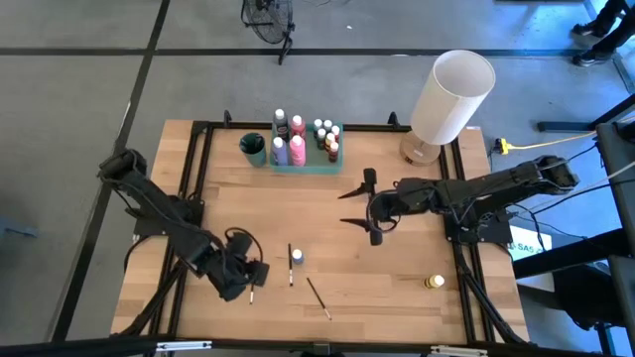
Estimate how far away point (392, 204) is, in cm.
75.0
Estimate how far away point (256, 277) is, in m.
0.756
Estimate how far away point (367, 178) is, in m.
0.766
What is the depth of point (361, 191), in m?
0.771
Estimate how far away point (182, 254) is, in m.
0.646
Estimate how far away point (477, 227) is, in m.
0.914
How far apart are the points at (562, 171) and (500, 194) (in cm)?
16.1
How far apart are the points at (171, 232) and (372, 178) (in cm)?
46.4
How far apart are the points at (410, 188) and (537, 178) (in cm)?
26.5
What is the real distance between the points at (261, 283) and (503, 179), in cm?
59.6
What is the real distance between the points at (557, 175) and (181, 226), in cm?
81.7
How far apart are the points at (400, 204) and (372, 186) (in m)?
0.083
